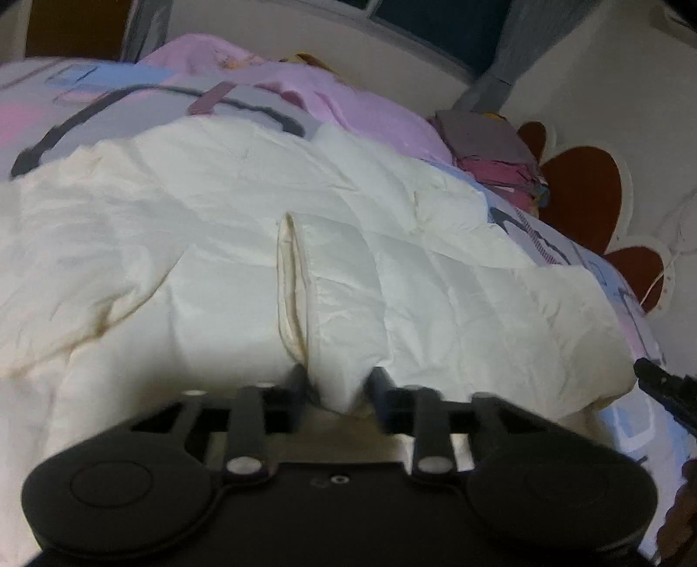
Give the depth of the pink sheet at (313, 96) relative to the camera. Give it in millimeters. Approx. 399 mm.
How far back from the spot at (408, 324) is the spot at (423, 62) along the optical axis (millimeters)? Approx. 1176 mm.
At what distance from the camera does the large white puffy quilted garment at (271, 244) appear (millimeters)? Approx. 190 mm.
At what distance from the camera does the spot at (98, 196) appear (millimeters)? Approx. 152 mm.
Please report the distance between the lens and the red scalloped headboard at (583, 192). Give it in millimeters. Approx. 1147 mm.
